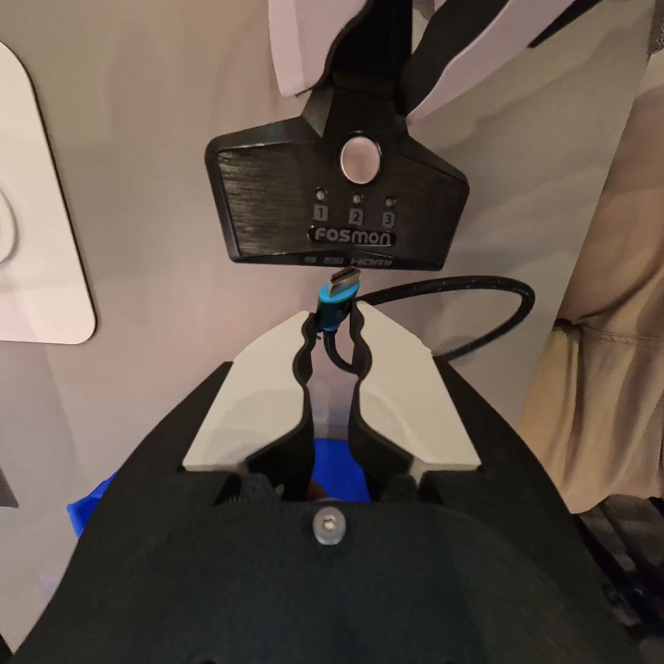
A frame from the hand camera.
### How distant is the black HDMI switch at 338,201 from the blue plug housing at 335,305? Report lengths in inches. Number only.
1.6

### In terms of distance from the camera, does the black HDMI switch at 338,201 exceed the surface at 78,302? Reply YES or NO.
NO

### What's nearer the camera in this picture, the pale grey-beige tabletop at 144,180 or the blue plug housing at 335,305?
blue plug housing

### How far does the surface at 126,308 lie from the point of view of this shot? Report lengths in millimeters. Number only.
255

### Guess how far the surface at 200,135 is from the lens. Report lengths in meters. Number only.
0.204

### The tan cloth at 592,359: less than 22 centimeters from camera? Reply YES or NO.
NO

